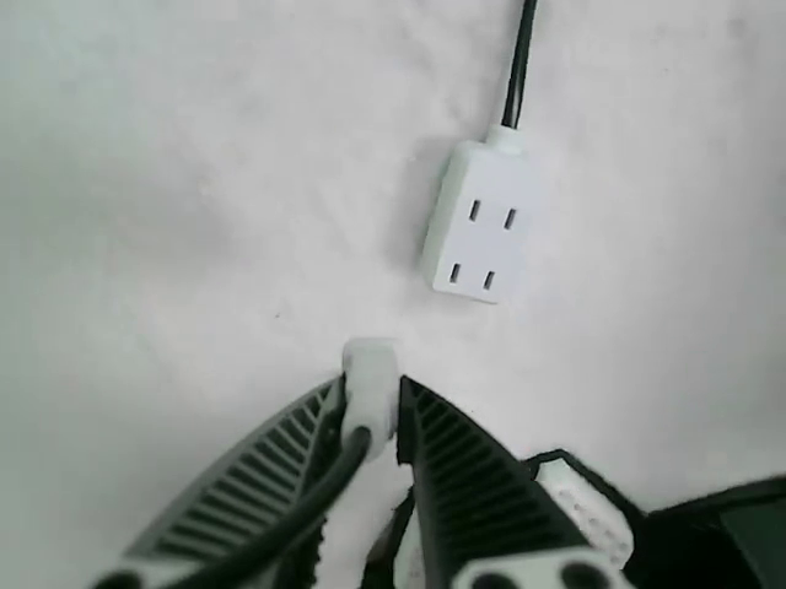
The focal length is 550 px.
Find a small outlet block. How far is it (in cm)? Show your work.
Pixel: (480, 234)
Edges: (462, 295), (504, 128)
Size in pixels = sqrt((504 - 462)^2 + (295 - 128)^2) = 172 px
True size: about 5.6 cm
Distance from the camera = focal length * true size / size in pixels = 550 * 5.6 / 172 = 17.9 cm
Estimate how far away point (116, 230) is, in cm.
20.1
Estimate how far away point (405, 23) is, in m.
0.173
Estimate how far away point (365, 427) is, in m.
0.117
